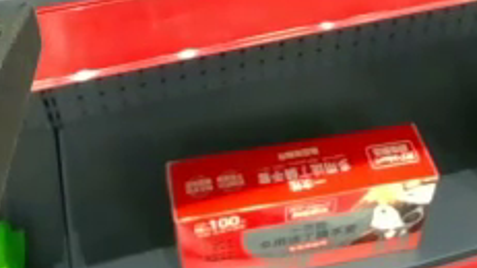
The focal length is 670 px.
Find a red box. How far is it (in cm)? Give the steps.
Location: (319, 201)
Opposite edges: (176, 226), (433, 185)
Size in pixels = √((433 − 176)² + (226 − 185)²) = 260 px
Real size ≈ 23.6 cm
Distance = focal length × real size ÷ size in pixels = 670 × 23.6 ÷ 260 = 60.8 cm
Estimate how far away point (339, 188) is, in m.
0.60
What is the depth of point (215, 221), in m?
0.59
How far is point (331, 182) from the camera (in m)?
0.60
